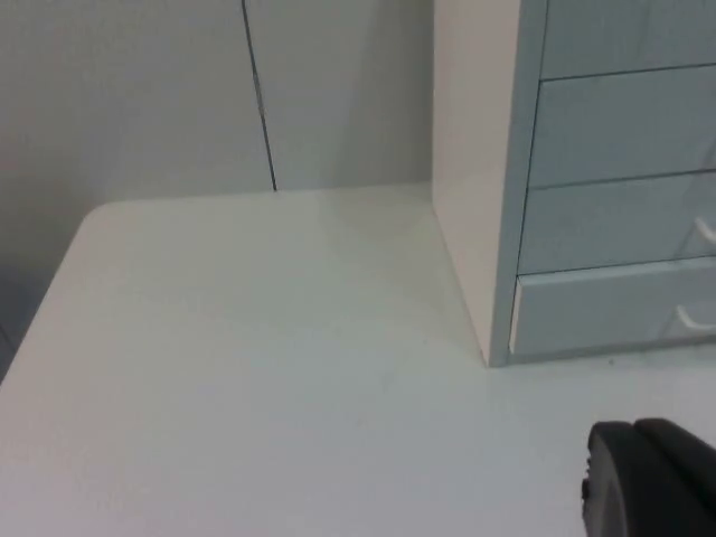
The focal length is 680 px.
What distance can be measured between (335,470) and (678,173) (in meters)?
0.313

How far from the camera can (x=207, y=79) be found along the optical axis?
716mm

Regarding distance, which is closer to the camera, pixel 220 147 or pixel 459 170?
pixel 459 170

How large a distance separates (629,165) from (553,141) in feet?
0.190

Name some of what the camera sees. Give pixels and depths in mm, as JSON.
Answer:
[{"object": "drawer cabinet", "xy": [474, 169], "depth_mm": 537}, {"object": "white table", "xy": [258, 369], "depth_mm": 581}]

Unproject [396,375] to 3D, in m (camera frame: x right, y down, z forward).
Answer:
(0.029, 0.078, 0.568)

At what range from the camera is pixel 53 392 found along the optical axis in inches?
22.53

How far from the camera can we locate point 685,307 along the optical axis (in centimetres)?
53.3

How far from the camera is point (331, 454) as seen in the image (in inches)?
20.01

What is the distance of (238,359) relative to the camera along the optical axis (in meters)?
0.591

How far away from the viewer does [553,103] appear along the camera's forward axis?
41.9cm

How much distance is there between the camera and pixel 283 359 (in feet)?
1.932

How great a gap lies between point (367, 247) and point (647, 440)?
1.999 ft

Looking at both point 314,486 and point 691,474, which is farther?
point 314,486

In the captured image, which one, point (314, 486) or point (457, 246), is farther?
point (457, 246)

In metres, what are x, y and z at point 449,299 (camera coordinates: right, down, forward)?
(0.081, 0.017, 0.640)

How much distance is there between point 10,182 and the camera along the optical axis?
2.564ft

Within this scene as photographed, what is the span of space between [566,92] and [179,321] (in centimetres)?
39.5
